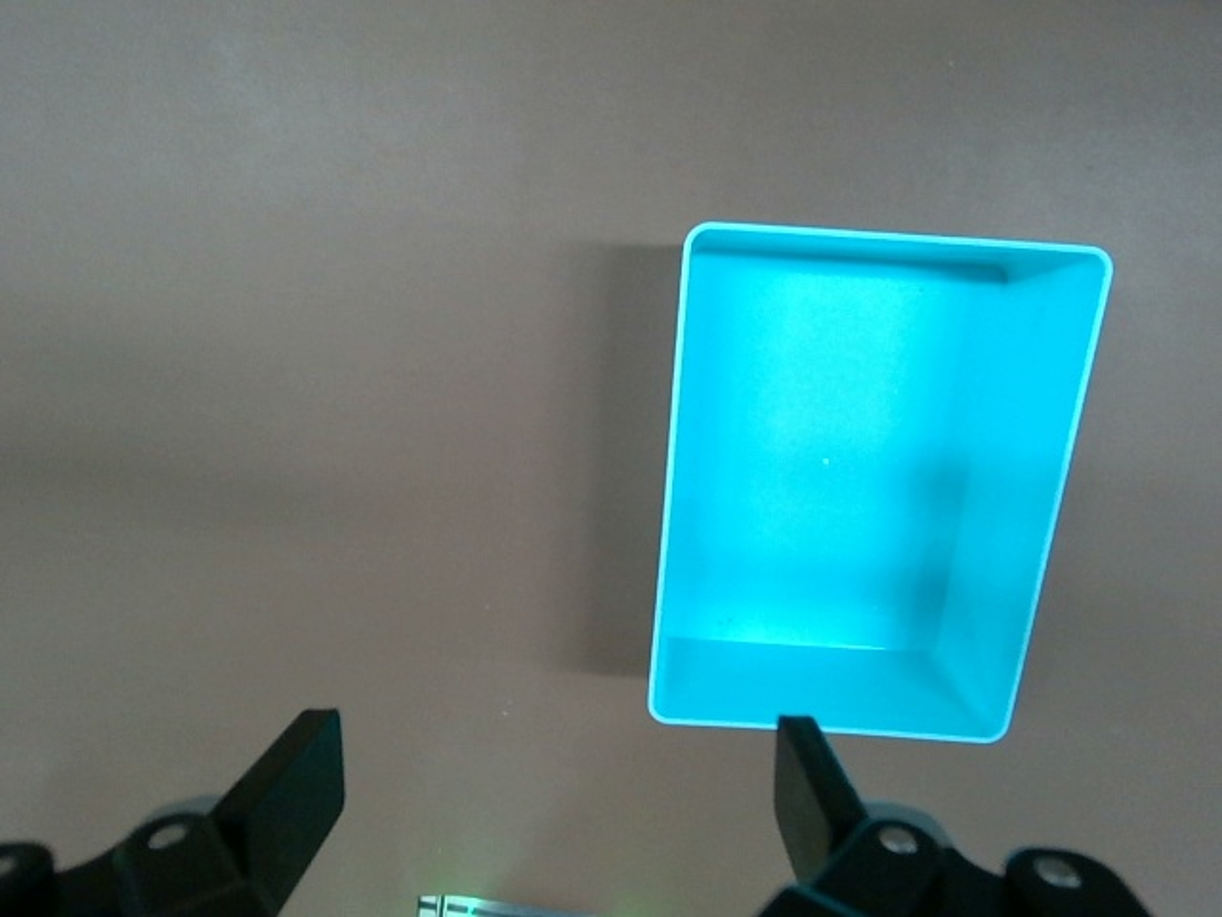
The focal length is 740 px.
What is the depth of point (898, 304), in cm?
51.6
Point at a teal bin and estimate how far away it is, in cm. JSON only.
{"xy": [881, 386], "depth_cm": 53.0}
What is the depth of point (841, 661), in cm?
55.5
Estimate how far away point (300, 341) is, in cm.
53.6
